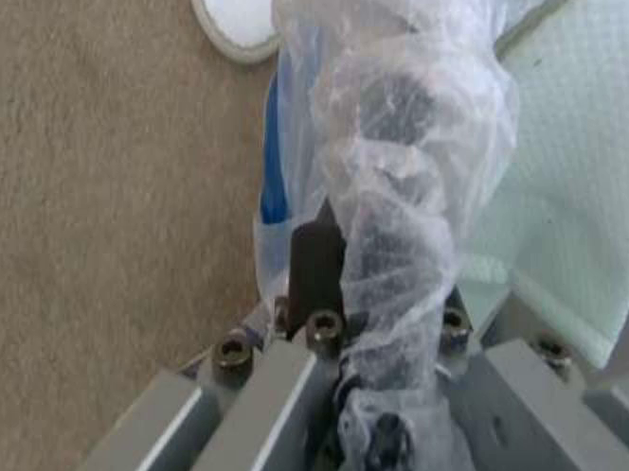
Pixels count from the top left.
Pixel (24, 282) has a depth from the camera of 12.4 inches.
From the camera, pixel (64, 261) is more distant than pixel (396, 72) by 9.0 inches.
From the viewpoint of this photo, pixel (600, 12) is 5.3 inches away.
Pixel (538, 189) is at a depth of 6.7 inches.
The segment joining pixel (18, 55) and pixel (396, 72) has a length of 12.6 inches.
